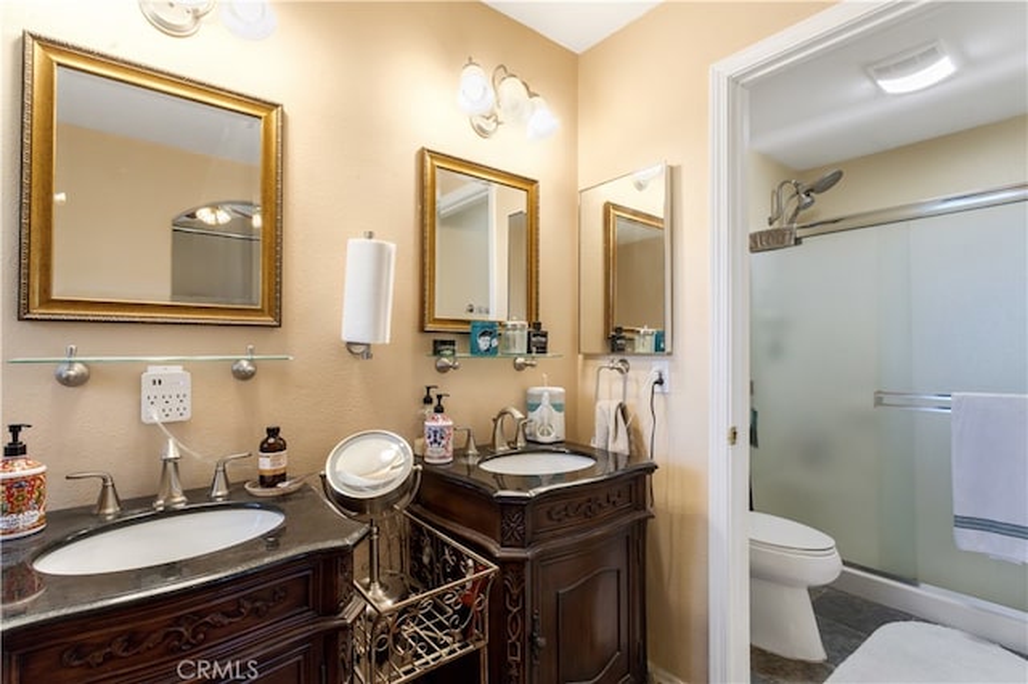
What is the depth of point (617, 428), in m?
1.771
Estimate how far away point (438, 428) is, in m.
1.514
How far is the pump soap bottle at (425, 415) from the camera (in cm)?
162.1
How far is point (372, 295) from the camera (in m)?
1.368
